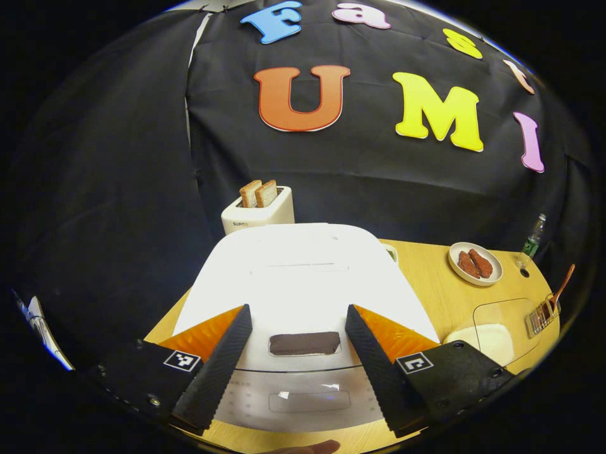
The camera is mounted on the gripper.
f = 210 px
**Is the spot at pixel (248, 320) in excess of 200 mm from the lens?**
No

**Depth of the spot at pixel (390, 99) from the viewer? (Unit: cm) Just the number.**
44.6

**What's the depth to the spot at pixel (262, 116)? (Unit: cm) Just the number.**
53.1

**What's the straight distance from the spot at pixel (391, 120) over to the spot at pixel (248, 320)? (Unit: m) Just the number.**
0.633

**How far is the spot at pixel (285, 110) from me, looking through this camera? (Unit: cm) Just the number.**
51.4

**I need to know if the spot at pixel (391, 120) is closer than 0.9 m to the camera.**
Yes

